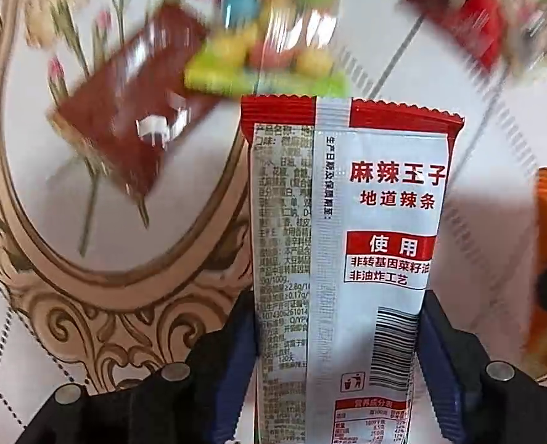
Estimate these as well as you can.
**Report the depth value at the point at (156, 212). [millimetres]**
175

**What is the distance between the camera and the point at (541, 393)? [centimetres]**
5.9

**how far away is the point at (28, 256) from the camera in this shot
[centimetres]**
16.9

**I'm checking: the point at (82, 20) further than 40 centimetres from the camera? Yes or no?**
No

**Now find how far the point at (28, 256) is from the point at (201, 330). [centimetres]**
10.0

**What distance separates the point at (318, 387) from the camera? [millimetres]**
108

